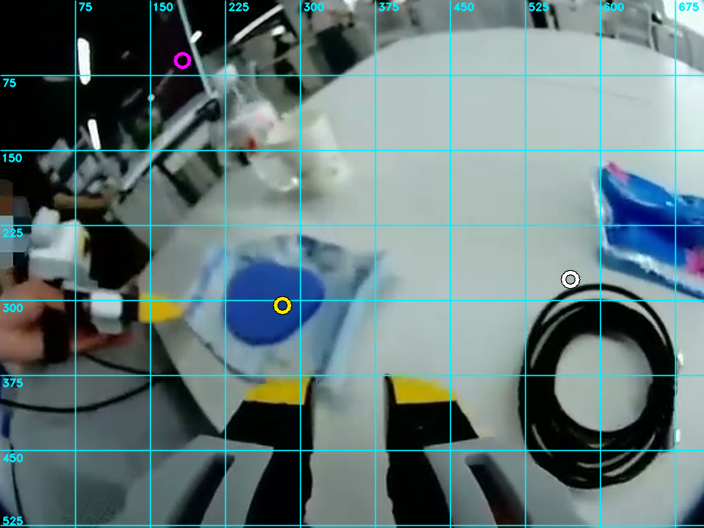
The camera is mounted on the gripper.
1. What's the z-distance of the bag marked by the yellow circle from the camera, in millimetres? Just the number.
212
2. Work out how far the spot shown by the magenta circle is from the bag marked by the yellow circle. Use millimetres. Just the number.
546
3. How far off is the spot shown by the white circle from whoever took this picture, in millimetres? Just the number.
138
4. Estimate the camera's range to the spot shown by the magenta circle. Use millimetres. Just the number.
366
